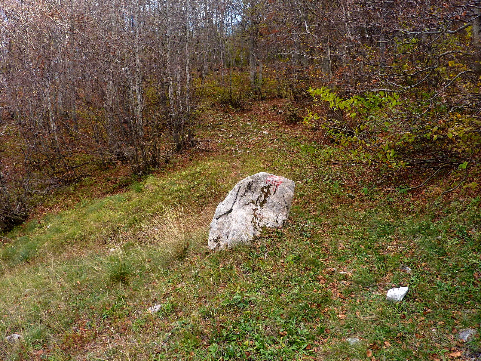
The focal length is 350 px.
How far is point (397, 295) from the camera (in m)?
2.922
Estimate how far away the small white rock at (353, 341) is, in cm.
240.0
